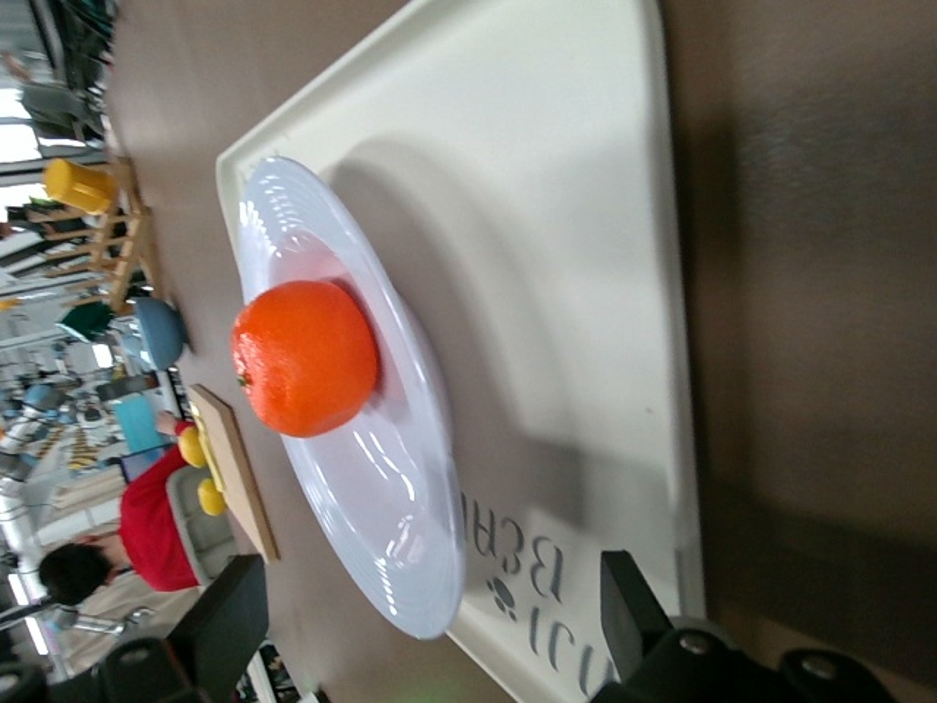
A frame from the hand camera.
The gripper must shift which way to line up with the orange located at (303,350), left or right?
Should be left.

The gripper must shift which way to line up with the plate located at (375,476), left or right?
Should be left.

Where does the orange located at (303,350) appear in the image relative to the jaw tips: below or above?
The orange located at (303,350) appears above the jaw tips in the image.

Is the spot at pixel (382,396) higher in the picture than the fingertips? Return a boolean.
True.

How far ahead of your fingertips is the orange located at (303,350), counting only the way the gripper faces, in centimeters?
Looks like 7.4 centimeters.

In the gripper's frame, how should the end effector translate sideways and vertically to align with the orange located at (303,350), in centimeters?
You'd move 5.7 centimeters left and 5.3 centimeters up.

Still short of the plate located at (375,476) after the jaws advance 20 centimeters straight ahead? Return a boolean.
false

